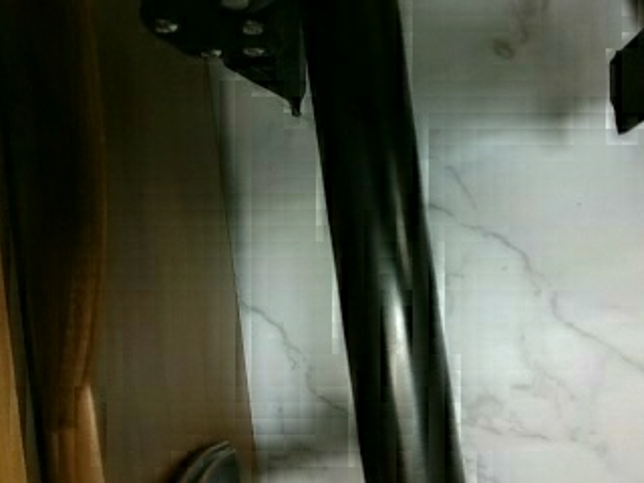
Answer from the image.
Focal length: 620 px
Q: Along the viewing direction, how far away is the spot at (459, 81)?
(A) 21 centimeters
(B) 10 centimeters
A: (A)
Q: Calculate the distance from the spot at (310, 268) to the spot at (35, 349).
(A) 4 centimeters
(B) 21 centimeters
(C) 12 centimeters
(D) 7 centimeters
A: (C)
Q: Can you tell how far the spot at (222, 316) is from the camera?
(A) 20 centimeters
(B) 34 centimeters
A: (A)
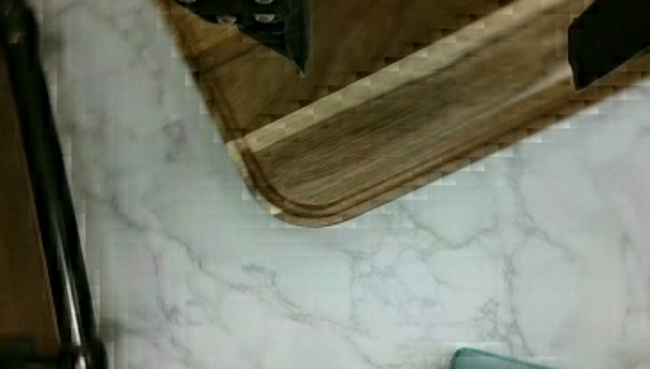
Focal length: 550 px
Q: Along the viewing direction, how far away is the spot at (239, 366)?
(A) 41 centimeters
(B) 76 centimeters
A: (A)
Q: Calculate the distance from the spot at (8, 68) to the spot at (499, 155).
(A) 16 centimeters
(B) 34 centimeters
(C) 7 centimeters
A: (B)
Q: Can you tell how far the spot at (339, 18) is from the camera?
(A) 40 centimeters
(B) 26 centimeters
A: (A)
